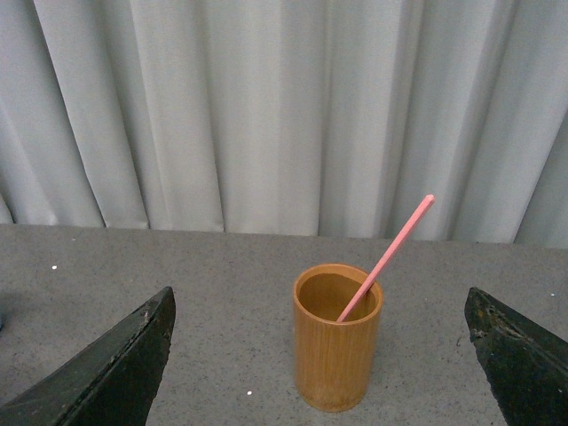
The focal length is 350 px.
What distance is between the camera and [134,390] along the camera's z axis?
3.08 inches

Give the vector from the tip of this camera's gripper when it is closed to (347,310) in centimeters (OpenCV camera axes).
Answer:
(5.2, 6.5, 23.4)

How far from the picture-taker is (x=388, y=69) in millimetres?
496

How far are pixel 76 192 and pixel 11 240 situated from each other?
0.476ft

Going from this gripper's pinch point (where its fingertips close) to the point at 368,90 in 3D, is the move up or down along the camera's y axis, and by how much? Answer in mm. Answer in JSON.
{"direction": "up", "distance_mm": 211}

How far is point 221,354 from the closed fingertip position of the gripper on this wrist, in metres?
0.357

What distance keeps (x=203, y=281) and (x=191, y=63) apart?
31.8cm

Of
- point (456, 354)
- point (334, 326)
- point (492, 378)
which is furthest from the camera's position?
point (456, 354)

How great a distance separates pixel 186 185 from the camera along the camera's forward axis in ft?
1.958

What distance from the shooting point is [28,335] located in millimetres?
444

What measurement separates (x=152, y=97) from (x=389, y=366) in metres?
0.482

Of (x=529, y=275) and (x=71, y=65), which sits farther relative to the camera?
(x=529, y=275)

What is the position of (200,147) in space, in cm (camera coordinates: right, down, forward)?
(-13.4, -11.1, 56.1)

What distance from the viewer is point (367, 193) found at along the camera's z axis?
603 millimetres

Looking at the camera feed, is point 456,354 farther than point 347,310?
Yes

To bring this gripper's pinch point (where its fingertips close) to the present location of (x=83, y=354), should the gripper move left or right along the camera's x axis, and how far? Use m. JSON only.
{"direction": "left", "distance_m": 0.049}

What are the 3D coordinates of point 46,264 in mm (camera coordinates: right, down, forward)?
(-385, 76, 567)

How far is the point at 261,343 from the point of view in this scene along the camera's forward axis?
432 mm

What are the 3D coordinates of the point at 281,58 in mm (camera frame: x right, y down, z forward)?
(-4, -221, 487)

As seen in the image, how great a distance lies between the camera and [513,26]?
500 millimetres

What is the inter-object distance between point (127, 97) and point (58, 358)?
0.387 meters

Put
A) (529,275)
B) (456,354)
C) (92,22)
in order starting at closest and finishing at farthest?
(456,354), (92,22), (529,275)

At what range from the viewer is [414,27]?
0.489 metres

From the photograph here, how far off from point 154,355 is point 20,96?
2.040 ft

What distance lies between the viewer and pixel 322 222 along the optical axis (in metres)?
0.669

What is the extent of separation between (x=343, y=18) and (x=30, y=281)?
604 millimetres

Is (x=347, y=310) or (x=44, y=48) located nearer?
(x=347, y=310)
